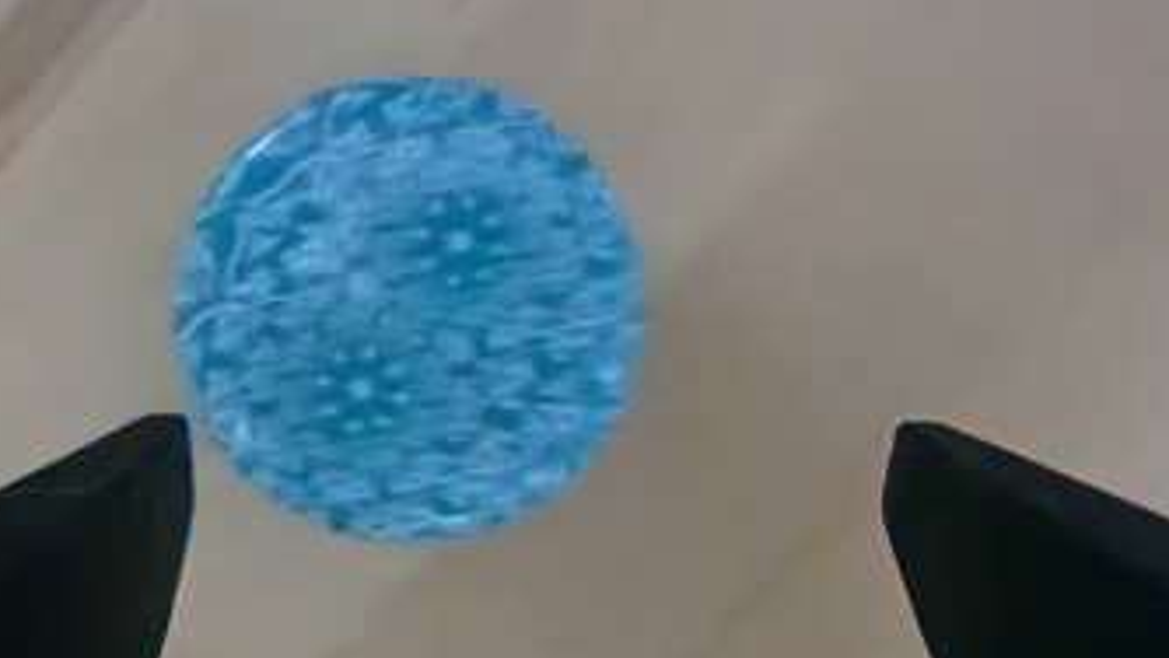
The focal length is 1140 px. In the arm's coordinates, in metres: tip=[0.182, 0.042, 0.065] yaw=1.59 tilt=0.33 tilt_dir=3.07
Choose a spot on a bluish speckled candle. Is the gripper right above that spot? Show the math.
Bluish speckled candle: at (411, 313)
Spot straight below the gripper: (500, 411)
Gap right in the picture ≈ -0.012 m
Gap up in the picture ≈ 0.012 m
Picture right, in the arm's axes = (cos(yaw), sin(yaw)) = (cos(1.59), sin(1.59)) = (-0.019, 1.000)
Picture up, in the arm's axes = (-sin(yaw), cos(yaw)) = (-1.000, -0.019)
Move = gap right × picture right + gap up × picture up = -0.012 × (-0.019, 1.000) + 0.012 × (-1.000, -0.019) = (-0.012, -0.012) m
Target = tip + move = (0.182, 0.042) + (-0.012, -0.012) = (0.170, 0.030) m
Length of the move = √((-0.012)² + (-0.012)²) = 0.017 m
Lined up (within 0.02 m)? 0.017 < 0.02, so yes
